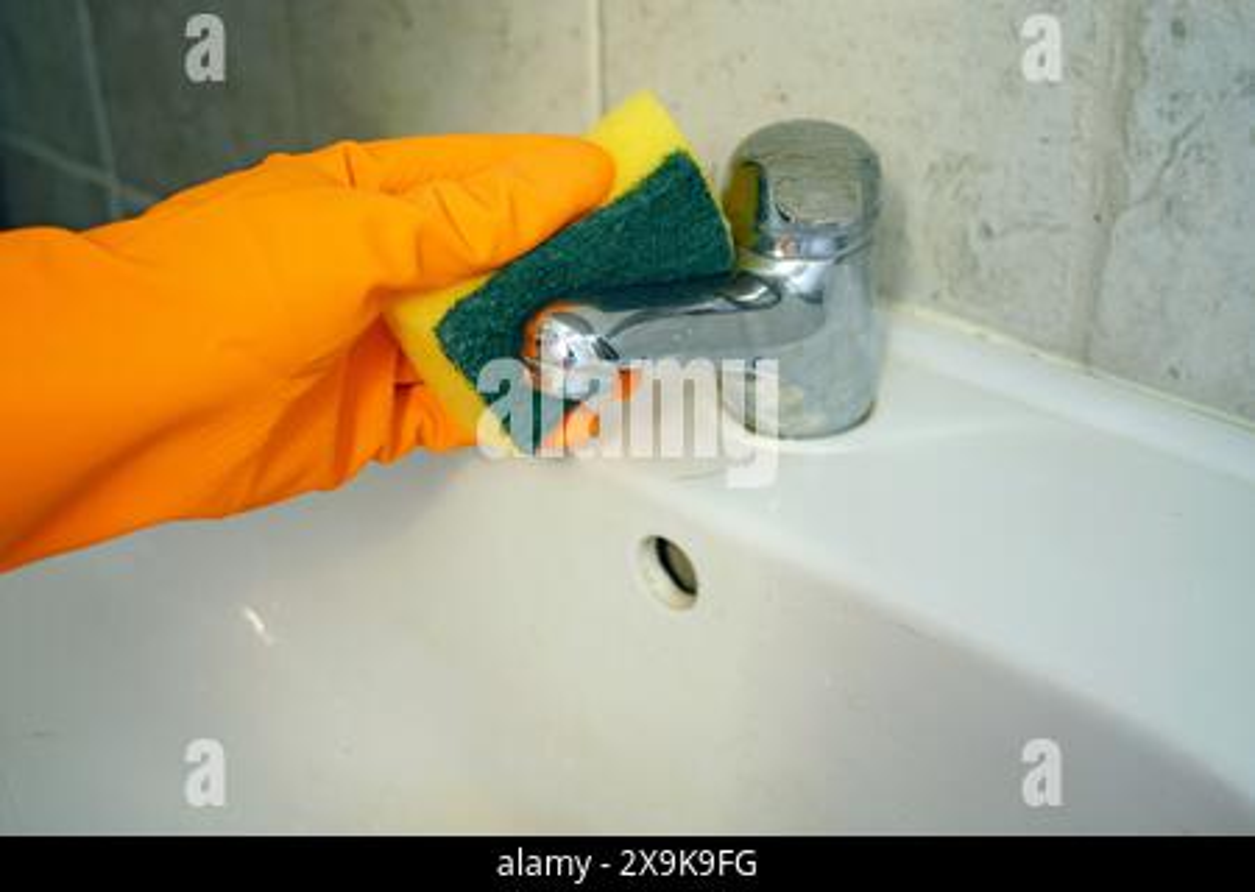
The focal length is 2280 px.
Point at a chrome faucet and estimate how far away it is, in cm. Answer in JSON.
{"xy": [759, 299], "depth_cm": 62.6}
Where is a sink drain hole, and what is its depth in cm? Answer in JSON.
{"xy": [667, 572], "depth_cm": 67.8}
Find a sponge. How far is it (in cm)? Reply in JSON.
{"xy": [570, 266], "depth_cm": 62.4}
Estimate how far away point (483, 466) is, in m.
0.700
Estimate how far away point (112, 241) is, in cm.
60.9
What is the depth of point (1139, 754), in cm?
56.5
